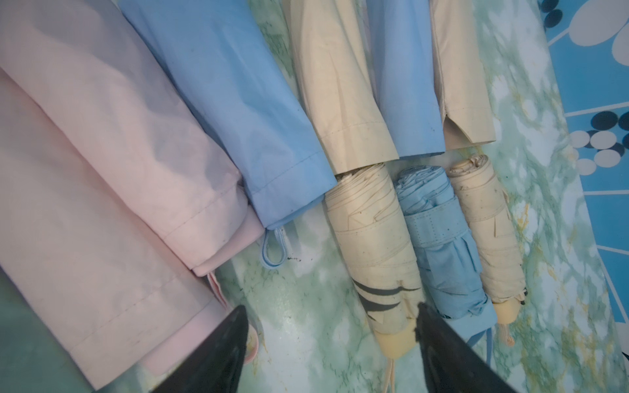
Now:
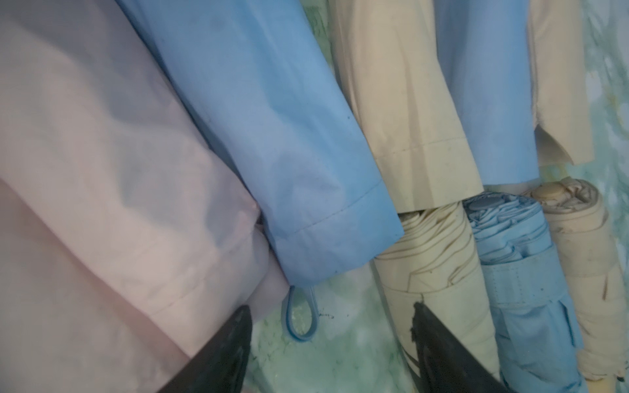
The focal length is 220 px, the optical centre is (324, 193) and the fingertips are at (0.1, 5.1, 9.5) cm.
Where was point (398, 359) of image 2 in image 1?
[352, 293]
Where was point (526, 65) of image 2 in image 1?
[428, 73]
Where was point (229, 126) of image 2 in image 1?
[218, 116]
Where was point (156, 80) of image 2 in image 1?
[169, 88]
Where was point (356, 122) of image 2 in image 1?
[305, 113]
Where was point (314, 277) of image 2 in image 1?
[277, 216]
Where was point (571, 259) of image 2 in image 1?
[471, 209]
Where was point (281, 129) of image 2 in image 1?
[251, 117]
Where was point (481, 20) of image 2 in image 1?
[393, 43]
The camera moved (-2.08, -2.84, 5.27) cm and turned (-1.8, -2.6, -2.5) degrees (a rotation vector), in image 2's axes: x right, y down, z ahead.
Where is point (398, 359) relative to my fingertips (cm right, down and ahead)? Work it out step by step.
Match in image 1: (352, 293)
Lens distortion: small
Without the rotation = (352, 293) rotated by (1.8, 2.6, 2.5) degrees = (358, 287)
Disparity in y = 287 - 359 = -72 px
Pixels from centre = 287 - 193 = 94 px
Depth = (focal length × move down - pixels from centre × move ahead) / disparity = (220 × (-2.84) - 94 × 5.27) / (-72) = (-624.8 - 495.38) / (-72) = -1120.18 / (-72) = 15.6 cm
Right of the camera ≈ 5.2 cm
Down from the camera ≈ 11.1 cm
Offset = (right, down, depth) - fingertips = (5.2, 11.1, 15.6) - (0.1, 5.1, 9.5) = (5.1, 6.0, 6.1) cm
Between the fingers? no
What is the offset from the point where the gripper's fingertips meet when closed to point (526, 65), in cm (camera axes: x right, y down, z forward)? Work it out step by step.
Match in image 1: (428, 73)
Lens distortion: small
Without the rotation = (428, 73) rotated by (1.8, 2.6, 2.5) degrees = (448, 66)
Disparity in x = 448 - 526 = -78 px
Pixels from centre = 448 - 324 = 124 px
Depth = (focal length × move right - pixels from centre × move ahead) / disparity = (220 × (-2.08) - 124 × 5.27) / (-78) = (-457.6 - 653.48) / (-78) = -1111.08 / (-78) = 14.2 cm
Right of the camera ≈ 13.0 cm
Down from the camera ≈ -7.7 cm
Offset = (right, down, depth) - fingertips = (13.0, -7.7, 14.2) - (0.1, 5.1, 9.5) = (12.9, -12.8, 4.7) cm
Between the fingers? no
